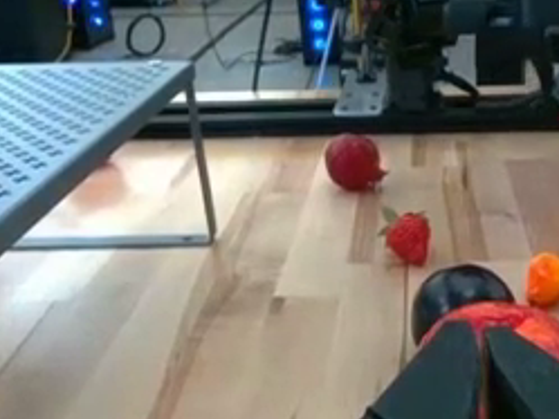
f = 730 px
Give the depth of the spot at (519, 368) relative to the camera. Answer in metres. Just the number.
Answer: 0.084
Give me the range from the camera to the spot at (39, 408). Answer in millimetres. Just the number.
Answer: 440
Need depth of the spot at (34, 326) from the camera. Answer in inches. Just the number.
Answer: 20.6
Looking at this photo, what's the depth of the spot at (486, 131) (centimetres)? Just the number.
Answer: 75.7
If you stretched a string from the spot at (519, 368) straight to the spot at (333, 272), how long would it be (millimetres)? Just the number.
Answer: 451
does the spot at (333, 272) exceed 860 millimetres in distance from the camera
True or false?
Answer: False
